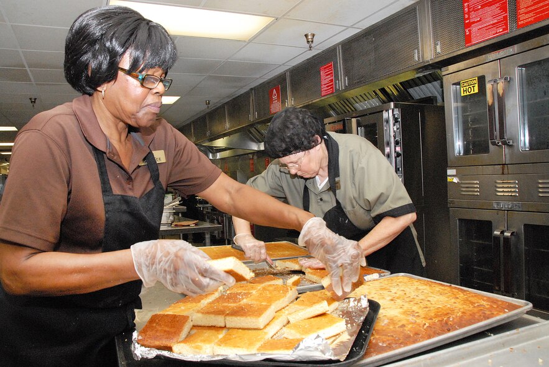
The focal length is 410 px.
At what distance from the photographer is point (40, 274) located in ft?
3.40

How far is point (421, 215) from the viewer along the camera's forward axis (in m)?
4.11

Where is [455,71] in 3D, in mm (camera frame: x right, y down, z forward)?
(1494, -924, 3350)

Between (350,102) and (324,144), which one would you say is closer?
(324,144)

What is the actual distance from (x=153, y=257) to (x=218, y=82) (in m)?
5.86

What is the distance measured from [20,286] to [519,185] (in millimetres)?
3067

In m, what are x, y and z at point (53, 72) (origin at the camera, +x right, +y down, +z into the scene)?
(-3.08, -1.56, 5.67)

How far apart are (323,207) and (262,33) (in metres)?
2.67

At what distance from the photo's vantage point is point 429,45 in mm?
3596

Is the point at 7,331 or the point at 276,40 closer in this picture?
the point at 7,331

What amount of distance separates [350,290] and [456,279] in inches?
107

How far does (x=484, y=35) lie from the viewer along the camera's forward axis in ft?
10.2

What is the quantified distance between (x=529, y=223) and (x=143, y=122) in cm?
273

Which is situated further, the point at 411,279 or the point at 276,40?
the point at 276,40

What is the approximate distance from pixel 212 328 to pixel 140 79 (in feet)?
2.70

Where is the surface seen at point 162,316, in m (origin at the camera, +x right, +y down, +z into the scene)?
(-0.34, 0.41, 1.24)

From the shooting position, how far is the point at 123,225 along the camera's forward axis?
52.4 inches

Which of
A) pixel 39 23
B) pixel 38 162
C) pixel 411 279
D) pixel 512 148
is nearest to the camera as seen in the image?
pixel 38 162

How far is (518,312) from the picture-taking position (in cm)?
131

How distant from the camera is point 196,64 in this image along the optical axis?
552cm

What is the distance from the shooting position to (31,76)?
19.1 ft

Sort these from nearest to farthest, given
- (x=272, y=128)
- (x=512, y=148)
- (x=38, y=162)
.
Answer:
(x=38, y=162) < (x=272, y=128) < (x=512, y=148)

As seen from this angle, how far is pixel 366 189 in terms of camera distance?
2.31 meters
